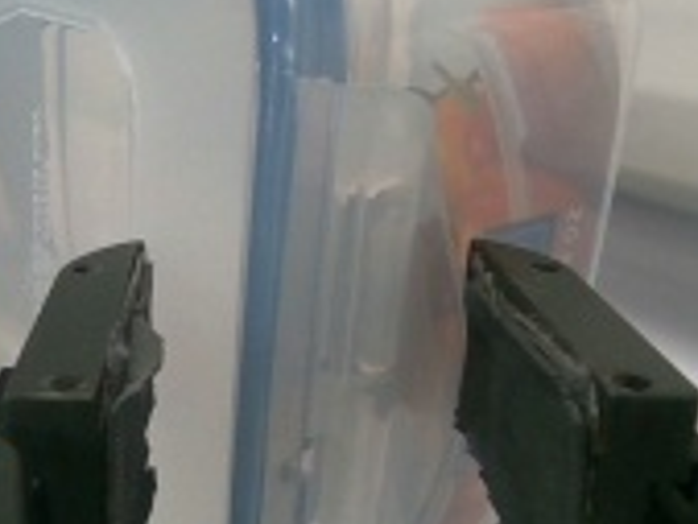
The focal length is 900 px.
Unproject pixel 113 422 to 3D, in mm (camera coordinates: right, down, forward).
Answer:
(-19, 13, 72)

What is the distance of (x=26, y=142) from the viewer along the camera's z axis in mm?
160

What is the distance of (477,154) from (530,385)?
1.17 inches

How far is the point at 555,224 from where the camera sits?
13.2 centimetres

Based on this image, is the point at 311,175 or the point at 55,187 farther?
the point at 55,187

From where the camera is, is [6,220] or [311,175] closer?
[311,175]

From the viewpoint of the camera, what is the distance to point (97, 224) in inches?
5.55

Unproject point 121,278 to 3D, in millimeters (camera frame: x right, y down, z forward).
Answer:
(-23, 2, 90)

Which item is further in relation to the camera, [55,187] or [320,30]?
[55,187]

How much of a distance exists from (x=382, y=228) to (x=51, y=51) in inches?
2.97

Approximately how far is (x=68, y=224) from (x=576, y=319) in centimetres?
9.9

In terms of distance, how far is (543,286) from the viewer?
9.4 centimetres

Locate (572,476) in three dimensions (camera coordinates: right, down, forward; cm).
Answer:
(1.8, 1.8, 7.7)

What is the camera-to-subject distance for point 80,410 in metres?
0.068

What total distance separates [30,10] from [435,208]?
0.277 ft

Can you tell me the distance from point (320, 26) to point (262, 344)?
1.25 inches

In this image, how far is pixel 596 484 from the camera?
7.5 cm

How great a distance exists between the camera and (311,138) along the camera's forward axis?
85 millimetres

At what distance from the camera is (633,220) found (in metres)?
0.290

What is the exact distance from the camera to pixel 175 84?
0.100 meters

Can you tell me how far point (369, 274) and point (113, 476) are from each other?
3.5cm
